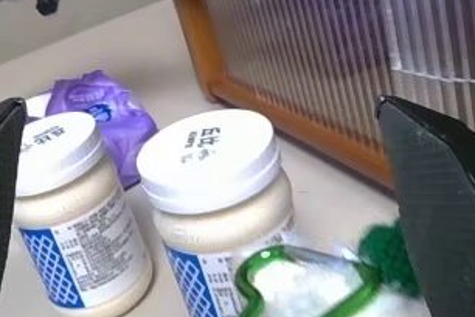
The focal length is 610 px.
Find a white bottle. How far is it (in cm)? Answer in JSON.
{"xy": [83, 238], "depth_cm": 28.1}
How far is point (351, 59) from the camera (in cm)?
29.8
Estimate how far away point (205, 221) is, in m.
0.227
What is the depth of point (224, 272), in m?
0.232
